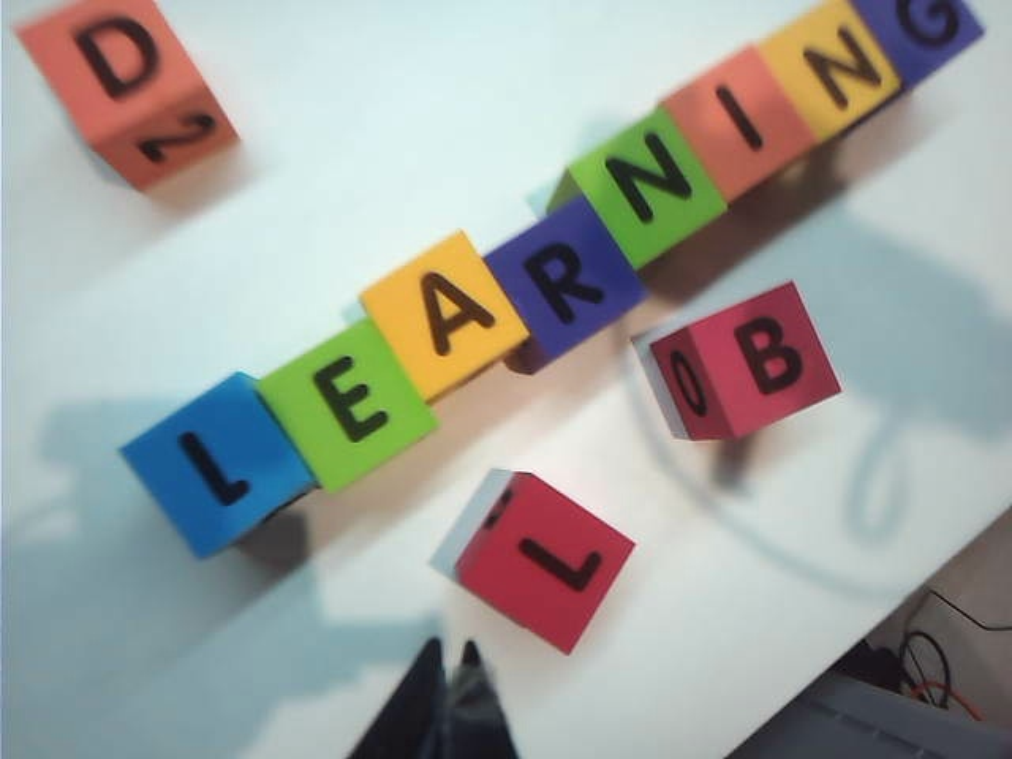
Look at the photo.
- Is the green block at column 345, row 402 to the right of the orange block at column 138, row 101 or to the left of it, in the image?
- right
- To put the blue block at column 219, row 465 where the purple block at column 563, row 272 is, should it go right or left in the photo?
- right
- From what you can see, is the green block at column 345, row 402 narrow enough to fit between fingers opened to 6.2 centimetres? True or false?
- true
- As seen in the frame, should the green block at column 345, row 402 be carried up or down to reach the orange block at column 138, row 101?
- up
